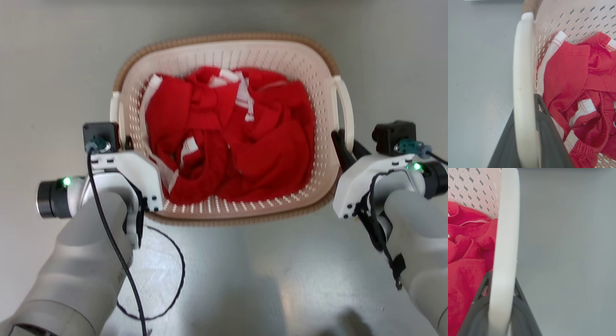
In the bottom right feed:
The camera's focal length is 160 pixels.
the spot at pixel (571, 287) observed depth ... 0.233 m
3D dist the spot at pixel (596, 300) to the spot at pixel (533, 249) ... 0.109 m
the spot at pixel (537, 230) → the spot at pixel (565, 314) length ... 0.126 m
depth at the spot at pixel (596, 300) ... 0.232 m
the spot at pixel (474, 217) distance to camera ... 0.196 m
the spot at pixel (453, 215) observed depth ... 0.189 m
distance between the spot at pixel (474, 217) and the spot at pixel (571, 287) ... 0.162 m
the spot at pixel (565, 314) observed depth ... 0.225 m
